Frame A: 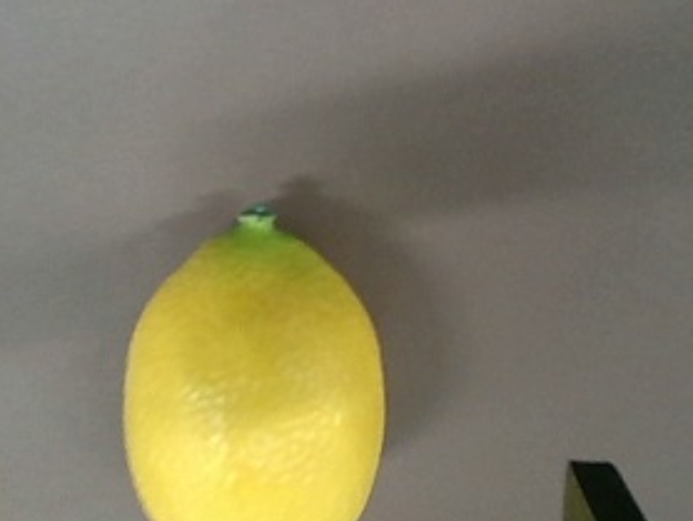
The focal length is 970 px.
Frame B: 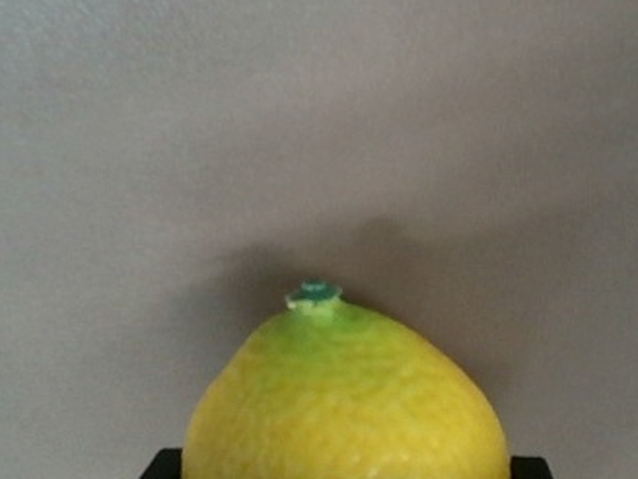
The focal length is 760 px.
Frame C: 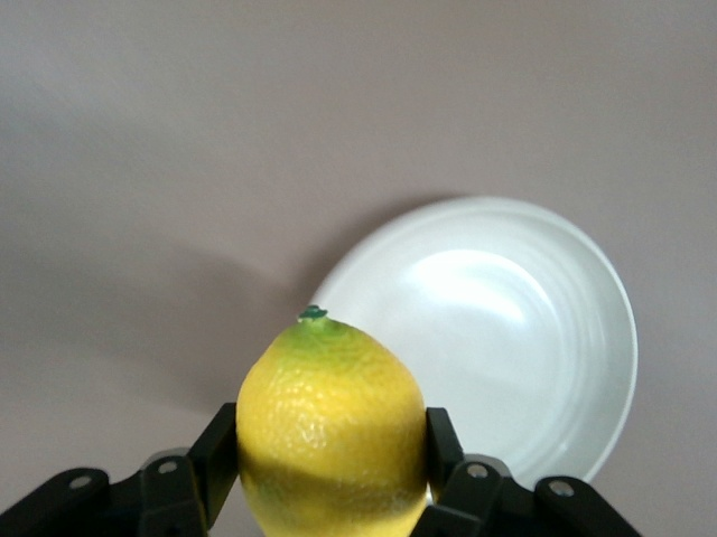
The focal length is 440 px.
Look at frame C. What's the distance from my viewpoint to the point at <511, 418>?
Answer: Roughly 23.8 cm
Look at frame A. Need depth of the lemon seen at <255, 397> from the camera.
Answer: Roughly 20.7 cm
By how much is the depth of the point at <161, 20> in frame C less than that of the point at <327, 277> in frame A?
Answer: 4.6 cm
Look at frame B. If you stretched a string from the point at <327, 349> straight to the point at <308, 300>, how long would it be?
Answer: Roughly 1.0 cm
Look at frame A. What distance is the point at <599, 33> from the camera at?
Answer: Roughly 21.8 cm
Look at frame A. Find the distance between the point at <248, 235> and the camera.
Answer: Roughly 23.1 cm
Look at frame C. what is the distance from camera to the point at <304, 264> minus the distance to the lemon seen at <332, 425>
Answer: Roughly 9.5 cm
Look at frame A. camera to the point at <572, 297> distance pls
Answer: Roughly 24.8 cm
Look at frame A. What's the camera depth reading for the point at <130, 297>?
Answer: Roughly 25.0 cm
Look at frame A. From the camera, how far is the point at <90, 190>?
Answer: Roughly 23.7 cm
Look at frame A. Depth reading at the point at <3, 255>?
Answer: Roughly 24.6 cm
